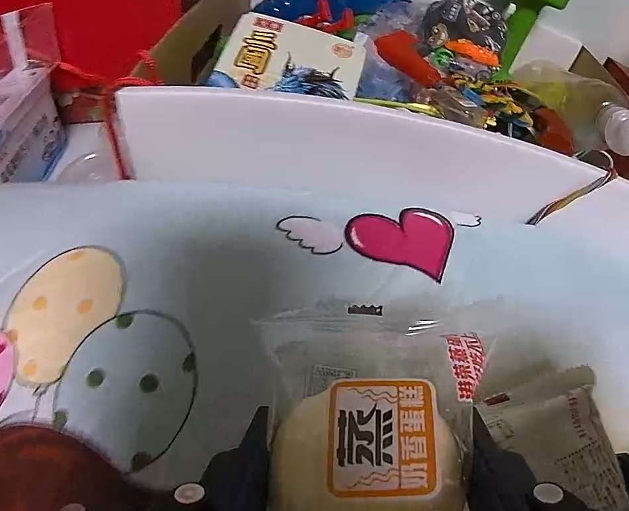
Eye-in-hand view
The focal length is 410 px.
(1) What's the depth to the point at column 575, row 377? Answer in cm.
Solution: 12.9 centimetres.
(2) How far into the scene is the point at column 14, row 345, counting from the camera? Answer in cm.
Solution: 13.6 centimetres.
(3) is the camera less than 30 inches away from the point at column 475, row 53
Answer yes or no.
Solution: Yes.
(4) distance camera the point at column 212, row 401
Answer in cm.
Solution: 13.6 centimetres.
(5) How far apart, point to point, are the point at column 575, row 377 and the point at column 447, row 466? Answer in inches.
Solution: 3.3 inches.
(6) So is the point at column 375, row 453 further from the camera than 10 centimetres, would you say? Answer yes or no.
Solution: No.
